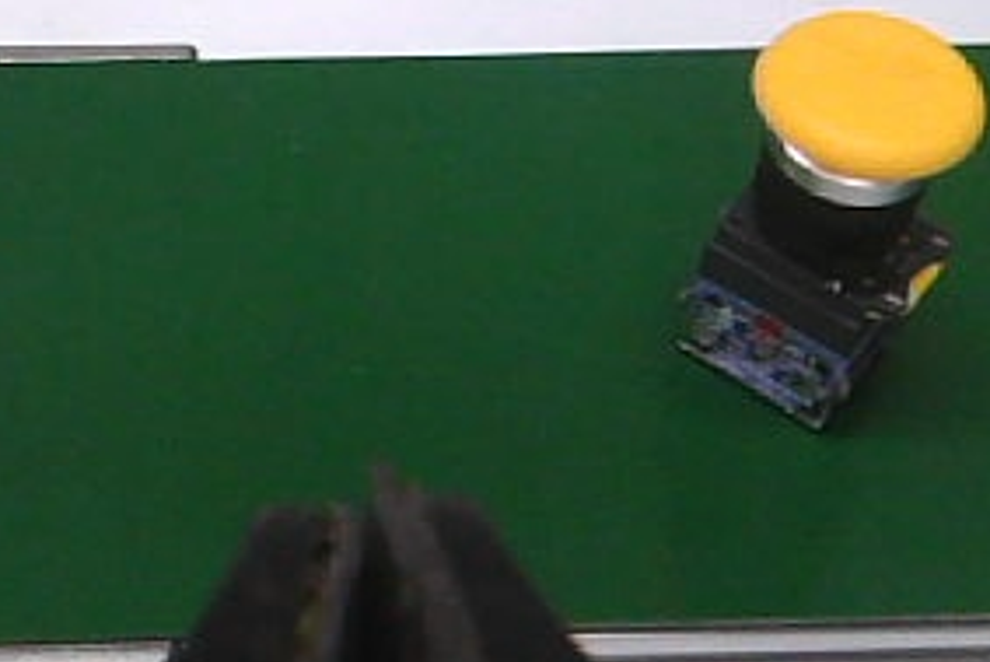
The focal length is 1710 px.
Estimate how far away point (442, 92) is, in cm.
39.6
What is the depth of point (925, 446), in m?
0.33
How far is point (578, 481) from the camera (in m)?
0.33
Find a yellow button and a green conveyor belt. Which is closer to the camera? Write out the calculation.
Yellow button: pixel (858, 89), depth ≈ 28.9 cm
Green conveyor belt: pixel (145, 299), depth ≈ 35.4 cm
Compare the depths: 28.9 < 35.4
Closer: yellow button
